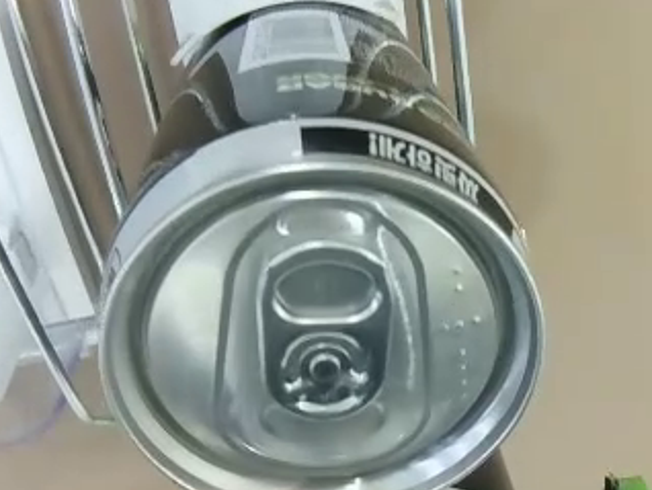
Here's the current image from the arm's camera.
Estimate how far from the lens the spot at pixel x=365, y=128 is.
8.6 cm
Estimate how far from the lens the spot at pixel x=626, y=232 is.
25.2 cm
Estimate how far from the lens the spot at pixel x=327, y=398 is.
9.2 cm
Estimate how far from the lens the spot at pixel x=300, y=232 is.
8.2 cm
